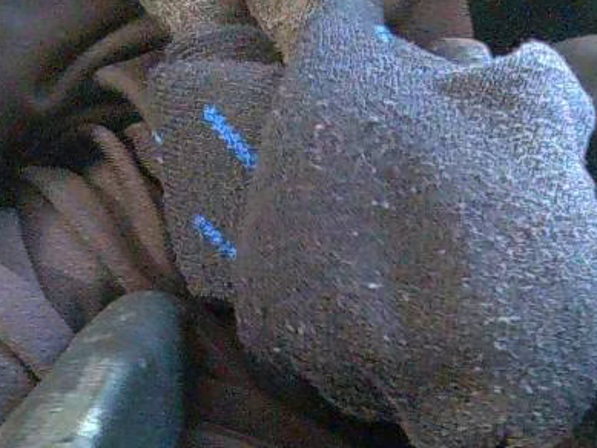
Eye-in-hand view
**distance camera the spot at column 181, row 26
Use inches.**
4.4 inches or so.

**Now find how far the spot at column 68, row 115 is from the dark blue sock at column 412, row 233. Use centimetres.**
Close to 8.2 centimetres.

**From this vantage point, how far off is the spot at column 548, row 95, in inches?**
Close to 3.3 inches.

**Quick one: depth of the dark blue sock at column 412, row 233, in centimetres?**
Approximately 7.7 centimetres.

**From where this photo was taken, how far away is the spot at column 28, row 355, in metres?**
The camera is 0.088 metres from the spot at column 28, row 355.

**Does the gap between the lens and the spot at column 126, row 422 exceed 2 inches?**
Yes

